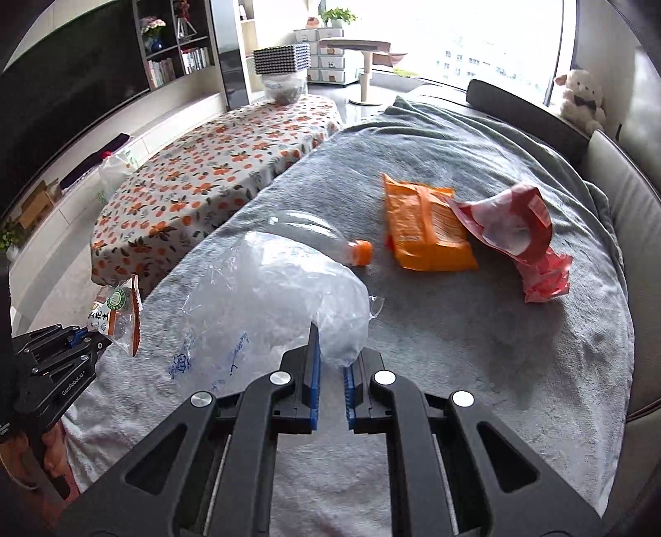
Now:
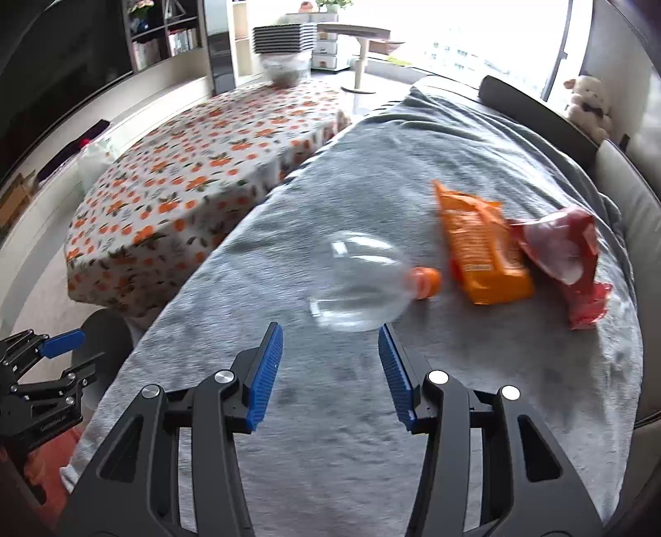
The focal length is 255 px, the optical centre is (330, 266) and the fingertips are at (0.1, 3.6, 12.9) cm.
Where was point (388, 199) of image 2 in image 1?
[344, 192]
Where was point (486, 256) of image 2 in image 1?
[417, 230]
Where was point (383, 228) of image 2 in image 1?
[335, 214]
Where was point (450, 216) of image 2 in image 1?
[390, 200]
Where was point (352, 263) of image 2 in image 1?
[284, 230]
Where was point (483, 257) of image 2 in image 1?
[414, 230]
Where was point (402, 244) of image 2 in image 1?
[348, 225]
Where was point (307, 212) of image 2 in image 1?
[279, 205]
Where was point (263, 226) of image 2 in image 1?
[245, 217]
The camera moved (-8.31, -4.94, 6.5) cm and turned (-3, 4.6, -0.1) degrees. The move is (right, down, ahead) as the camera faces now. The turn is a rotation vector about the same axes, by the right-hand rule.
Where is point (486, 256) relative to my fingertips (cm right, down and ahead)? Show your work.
Match in image 1: (417, 230)
Lens distortion: too large to triangulate
Estimated depth ≈ 23.3 cm
Right of the camera ≈ 16.5 cm
Down from the camera ≈ -1.0 cm
Offset = (right, down, depth) − fingertips = (16.5, -1.0, 23.3) − (0.1, 3.6, 12.9) = (16.4, -4.6, 10.4) cm
Between the fingers? no
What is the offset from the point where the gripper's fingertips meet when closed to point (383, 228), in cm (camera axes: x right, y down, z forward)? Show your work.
Match in image 1: (335, 214)
Lens distortion: small
Corrected for the turn = (335, 214) rotated by (3, -4.6, 0.1) degrees = (315, 200)
Shift in x = 315 − 383 = -68 px
Pixels from centre = 315 − 330 = -15 px
Depth = (focal length × move right − pixels from centre × move ahead) / shift = (255 × (-8.31) − (-15) × 6.5) / (-68) = (-2119.05 − (-97.5)) / (-68) = -2021.55 / (-68) = 29.7 cm
Right of the camera ≈ 6.4 cm
Down from the camera ≈ -4.5 cm
Offset = (right, down, depth) − fingertips = (6.4, -4.5, 29.7) − (0.1, 3.6, 12.9) = (6.3, -8.1, 16.8) cm
Between the fingers? no
